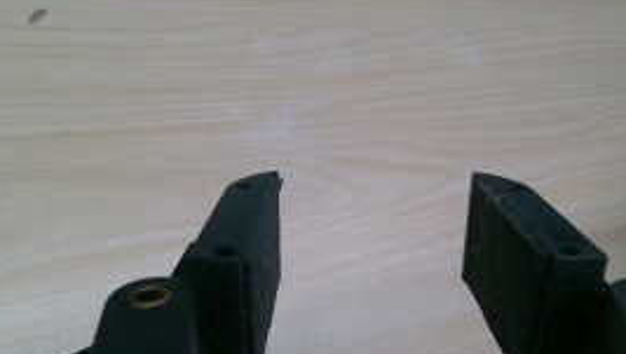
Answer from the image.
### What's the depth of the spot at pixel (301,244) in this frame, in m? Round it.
0.21 m

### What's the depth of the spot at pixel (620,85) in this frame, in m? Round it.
0.37 m

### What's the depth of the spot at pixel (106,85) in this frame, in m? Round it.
0.25 m

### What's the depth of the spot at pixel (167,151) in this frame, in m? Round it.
0.23 m

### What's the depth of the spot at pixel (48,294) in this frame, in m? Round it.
0.18 m

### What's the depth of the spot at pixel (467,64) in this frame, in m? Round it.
0.34 m

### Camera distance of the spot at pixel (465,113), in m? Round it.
0.30 m

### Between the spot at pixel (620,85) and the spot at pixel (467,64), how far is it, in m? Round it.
0.13 m

